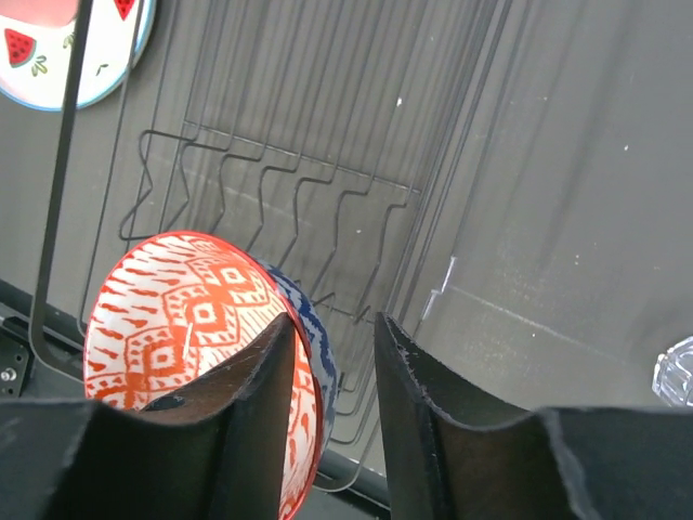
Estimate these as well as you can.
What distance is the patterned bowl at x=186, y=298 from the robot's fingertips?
Estimated at 75 mm.
